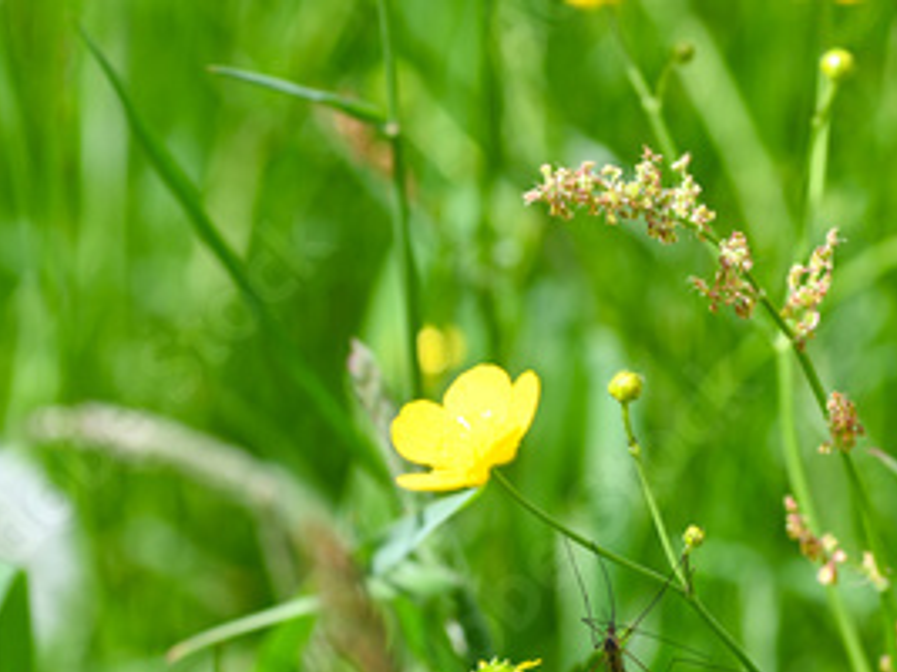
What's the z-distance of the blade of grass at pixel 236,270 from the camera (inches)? 15.2
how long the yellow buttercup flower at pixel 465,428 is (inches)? 0.8
